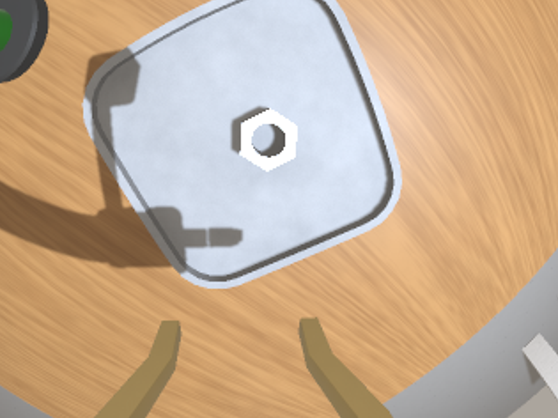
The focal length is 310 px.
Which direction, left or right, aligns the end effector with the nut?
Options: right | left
right
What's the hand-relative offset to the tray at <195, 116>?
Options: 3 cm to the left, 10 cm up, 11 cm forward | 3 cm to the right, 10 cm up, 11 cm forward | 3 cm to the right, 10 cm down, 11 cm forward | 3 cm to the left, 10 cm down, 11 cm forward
3 cm to the left, 10 cm up, 11 cm forward
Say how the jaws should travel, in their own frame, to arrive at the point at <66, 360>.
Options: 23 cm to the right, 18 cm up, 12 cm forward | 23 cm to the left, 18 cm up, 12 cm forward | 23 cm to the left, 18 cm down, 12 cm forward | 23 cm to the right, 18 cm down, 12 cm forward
23 cm to the left, 18 cm down, 12 cm forward
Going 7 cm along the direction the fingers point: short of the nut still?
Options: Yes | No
Yes
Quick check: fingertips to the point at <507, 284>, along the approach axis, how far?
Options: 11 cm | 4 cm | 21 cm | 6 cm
11 cm
